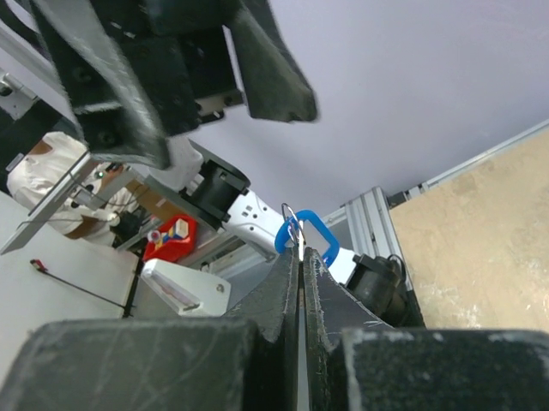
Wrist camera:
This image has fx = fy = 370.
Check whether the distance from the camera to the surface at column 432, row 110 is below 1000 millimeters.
Yep.
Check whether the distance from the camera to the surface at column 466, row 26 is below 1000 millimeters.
Yep.
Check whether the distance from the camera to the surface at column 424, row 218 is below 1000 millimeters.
Yep.
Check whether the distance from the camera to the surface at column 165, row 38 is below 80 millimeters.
Nope.
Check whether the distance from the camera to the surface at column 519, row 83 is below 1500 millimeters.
Yep.
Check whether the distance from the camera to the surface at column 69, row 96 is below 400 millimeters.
Yep.
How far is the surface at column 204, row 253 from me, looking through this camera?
~1129 millimeters.
